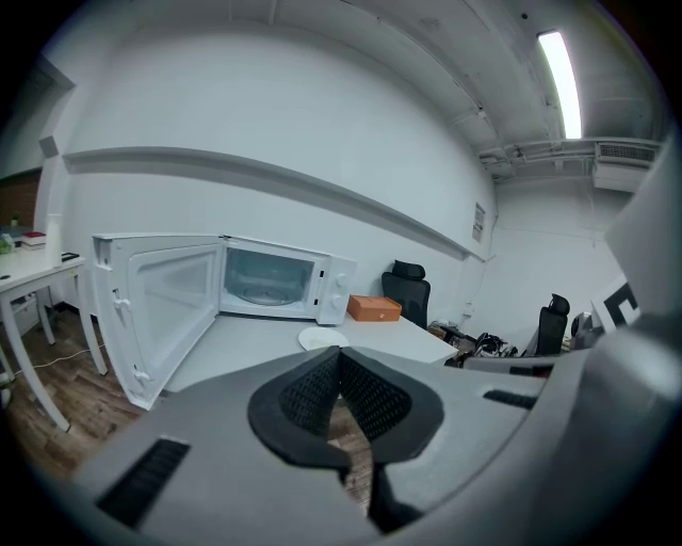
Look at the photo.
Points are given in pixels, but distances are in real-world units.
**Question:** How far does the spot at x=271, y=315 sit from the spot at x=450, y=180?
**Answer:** The distance is about 2.23 m.

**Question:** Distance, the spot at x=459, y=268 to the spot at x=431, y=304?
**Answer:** Roughly 0.80 m.

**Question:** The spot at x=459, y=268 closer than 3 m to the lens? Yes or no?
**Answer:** yes

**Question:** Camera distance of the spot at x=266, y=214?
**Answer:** It's 1.05 m away.

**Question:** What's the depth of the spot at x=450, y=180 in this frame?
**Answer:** Depth: 1.55 m.

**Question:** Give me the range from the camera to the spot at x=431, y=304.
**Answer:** The spot at x=431, y=304 sits about 1.98 m away.

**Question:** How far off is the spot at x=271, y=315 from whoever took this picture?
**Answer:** Roughly 0.51 m.

